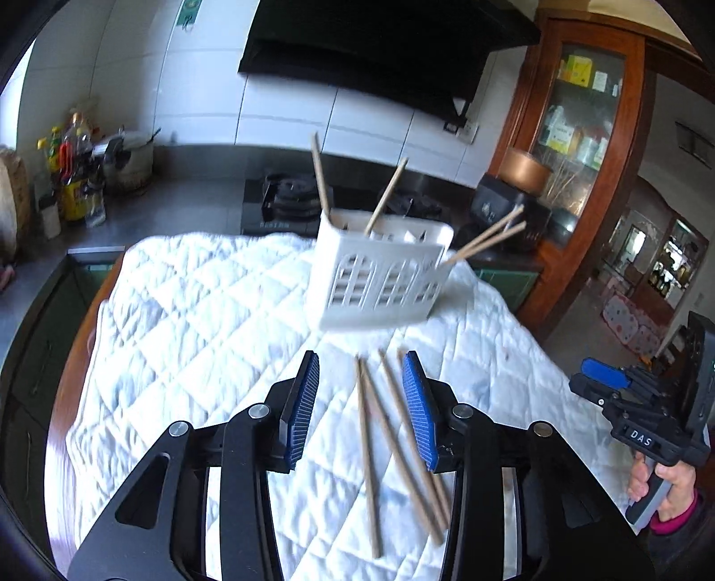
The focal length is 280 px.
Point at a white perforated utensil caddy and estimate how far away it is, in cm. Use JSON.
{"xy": [378, 281], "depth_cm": 33.2}
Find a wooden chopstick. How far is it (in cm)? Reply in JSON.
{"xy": [368, 456], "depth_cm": 23.0}
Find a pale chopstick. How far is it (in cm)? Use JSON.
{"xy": [401, 168], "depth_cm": 32.9}
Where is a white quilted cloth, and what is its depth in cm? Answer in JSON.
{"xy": [202, 321], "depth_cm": 31.0}
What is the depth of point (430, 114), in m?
0.901
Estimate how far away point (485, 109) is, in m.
1.000
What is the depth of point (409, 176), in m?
1.102
